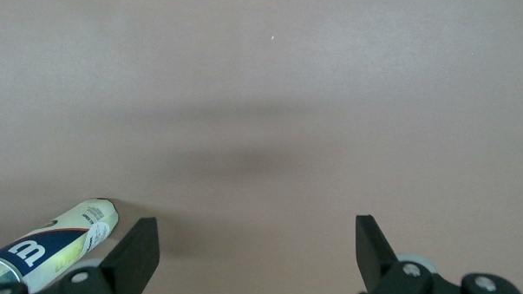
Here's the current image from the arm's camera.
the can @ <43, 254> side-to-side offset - left by 0.285 metres
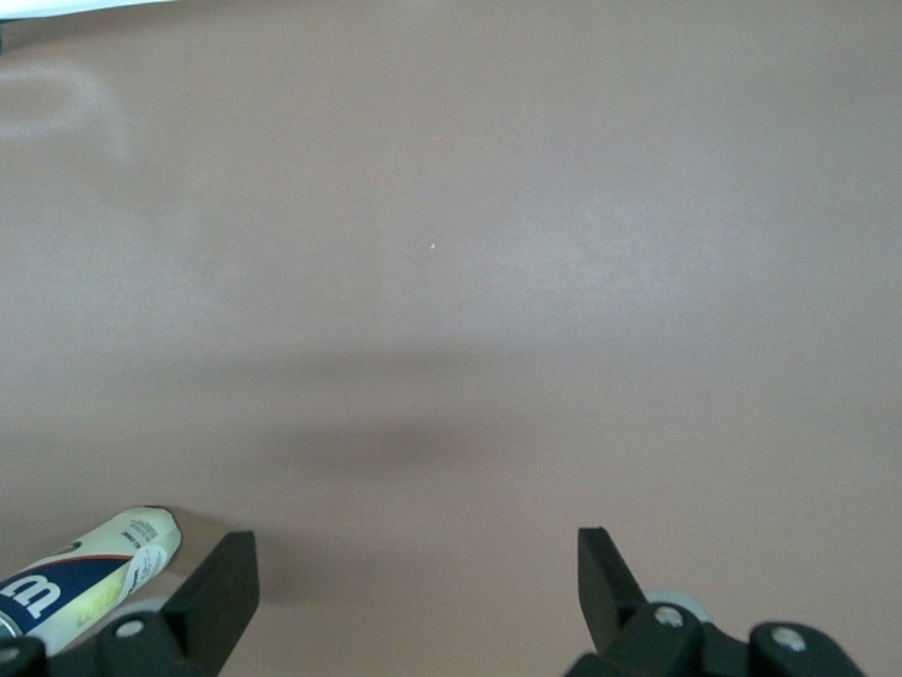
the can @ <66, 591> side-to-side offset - left by 0.294 metres
